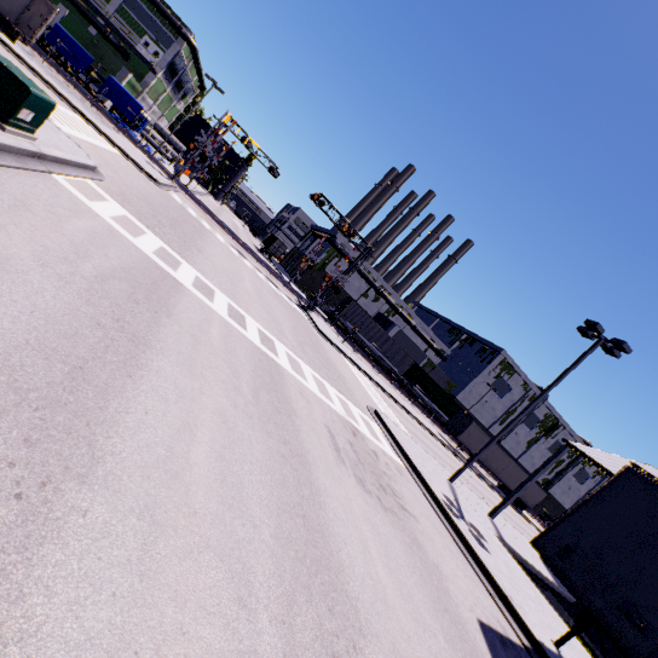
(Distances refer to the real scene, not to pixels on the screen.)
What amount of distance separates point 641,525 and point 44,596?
9.93 meters

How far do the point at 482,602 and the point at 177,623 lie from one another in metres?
8.86

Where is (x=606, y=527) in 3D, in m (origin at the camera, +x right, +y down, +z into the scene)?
(5.65, 4.07, 8.28)

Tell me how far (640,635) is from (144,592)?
8.41 m

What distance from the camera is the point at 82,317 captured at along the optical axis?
5.27 meters

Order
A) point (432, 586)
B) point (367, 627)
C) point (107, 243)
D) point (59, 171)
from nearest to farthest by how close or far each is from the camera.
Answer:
1. point (367, 627)
2. point (432, 586)
3. point (107, 243)
4. point (59, 171)

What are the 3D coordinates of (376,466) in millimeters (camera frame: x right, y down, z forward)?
(1388, 4079, 11629)

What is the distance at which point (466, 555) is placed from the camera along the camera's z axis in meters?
11.3

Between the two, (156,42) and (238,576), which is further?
(156,42)

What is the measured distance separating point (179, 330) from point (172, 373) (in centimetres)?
189

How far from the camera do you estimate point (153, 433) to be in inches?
177

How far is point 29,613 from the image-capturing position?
7.38 feet

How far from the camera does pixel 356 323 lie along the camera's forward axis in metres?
47.8

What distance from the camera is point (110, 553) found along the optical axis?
295cm

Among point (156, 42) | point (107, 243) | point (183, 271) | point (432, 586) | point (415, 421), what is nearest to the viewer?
point (432, 586)

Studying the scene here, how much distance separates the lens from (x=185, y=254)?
14.3m

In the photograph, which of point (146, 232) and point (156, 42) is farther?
point (156, 42)

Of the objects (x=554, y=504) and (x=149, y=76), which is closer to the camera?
(x=149, y=76)

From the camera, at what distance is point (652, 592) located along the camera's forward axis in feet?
23.6

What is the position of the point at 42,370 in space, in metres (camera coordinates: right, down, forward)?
(-2.99, 0.43, 3.88)

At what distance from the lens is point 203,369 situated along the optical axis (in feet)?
23.6

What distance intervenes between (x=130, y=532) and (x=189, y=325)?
18.7 feet

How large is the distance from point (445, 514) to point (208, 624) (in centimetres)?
1154
